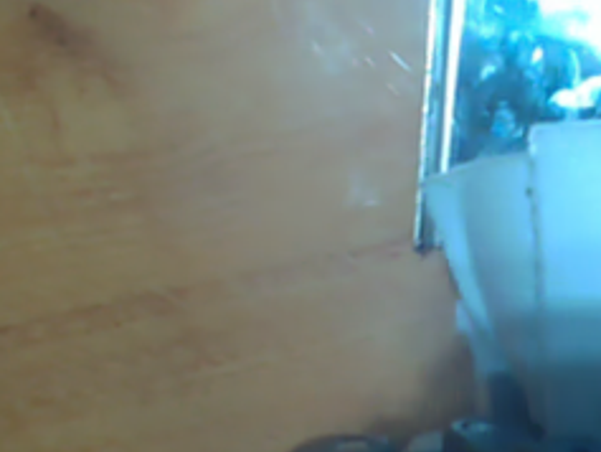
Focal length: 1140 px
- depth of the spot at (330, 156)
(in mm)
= 286
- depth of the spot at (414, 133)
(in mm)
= 282
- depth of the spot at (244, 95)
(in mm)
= 288
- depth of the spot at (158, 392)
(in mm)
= 295
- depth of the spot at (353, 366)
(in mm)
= 288
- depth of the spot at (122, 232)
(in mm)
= 294
